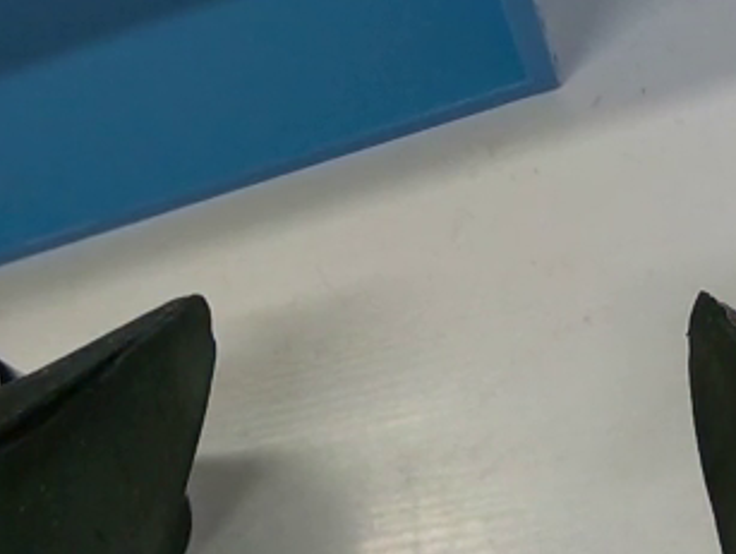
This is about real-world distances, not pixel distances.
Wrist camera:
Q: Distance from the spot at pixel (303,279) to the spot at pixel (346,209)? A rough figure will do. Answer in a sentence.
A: The Euclidean distance from the spot at pixel (346,209) to the spot at pixel (303,279) measures 0.04 m.
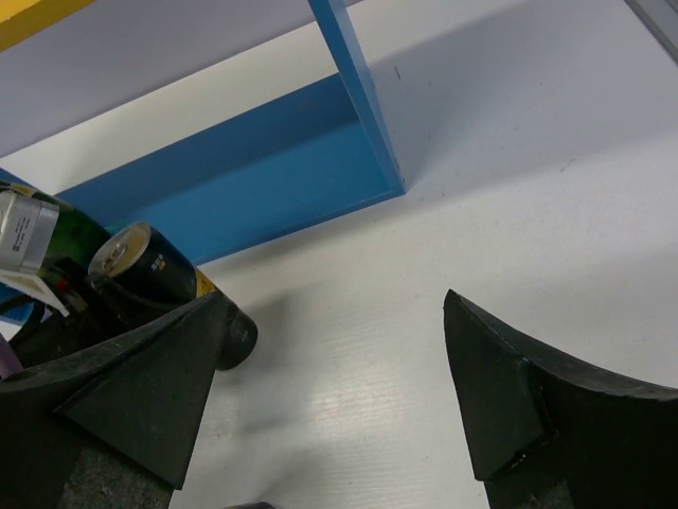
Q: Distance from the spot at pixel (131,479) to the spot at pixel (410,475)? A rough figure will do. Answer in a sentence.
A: The Euclidean distance from the spot at pixel (410,475) to the spot at pixel (131,479) measures 0.27 m.
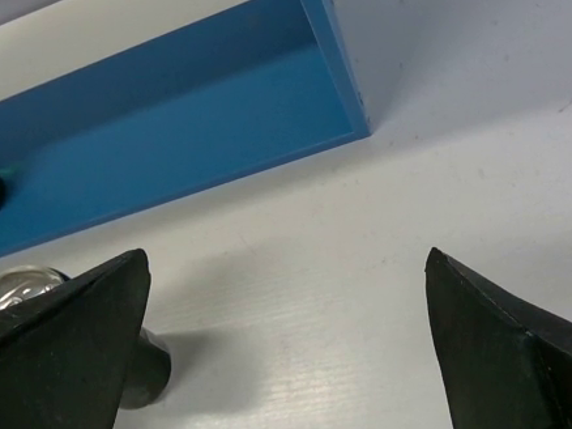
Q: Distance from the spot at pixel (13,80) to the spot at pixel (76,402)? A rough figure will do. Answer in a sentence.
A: The Euclidean distance from the spot at pixel (76,402) to the spot at pixel (13,80) measures 0.61 m.
